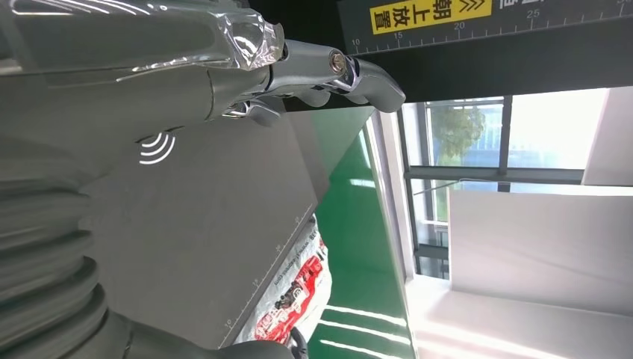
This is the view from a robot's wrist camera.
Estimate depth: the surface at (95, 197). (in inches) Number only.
7.8

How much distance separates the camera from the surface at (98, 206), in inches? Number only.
7.9

